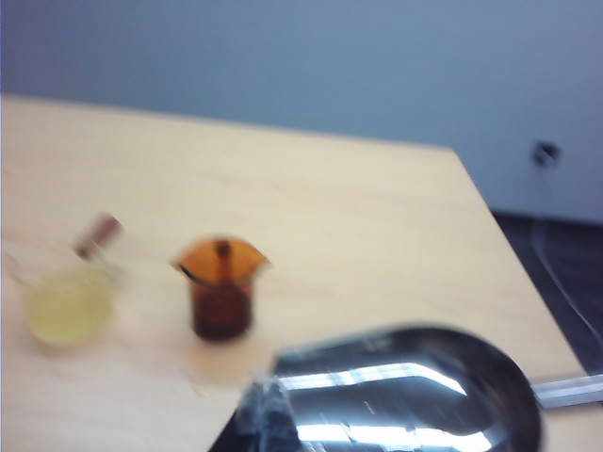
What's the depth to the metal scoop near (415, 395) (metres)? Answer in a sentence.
I'd estimate 0.292 m.
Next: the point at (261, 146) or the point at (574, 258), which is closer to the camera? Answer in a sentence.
It's the point at (261, 146).
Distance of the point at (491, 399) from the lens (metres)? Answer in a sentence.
The depth is 0.278 m.
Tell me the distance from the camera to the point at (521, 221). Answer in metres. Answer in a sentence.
It's roughly 2.036 m from the lens.
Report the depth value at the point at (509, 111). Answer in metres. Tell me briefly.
Estimated at 1.718 m.
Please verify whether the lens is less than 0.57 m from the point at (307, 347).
yes
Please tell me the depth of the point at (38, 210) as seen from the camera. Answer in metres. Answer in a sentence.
I'd estimate 0.454 m.
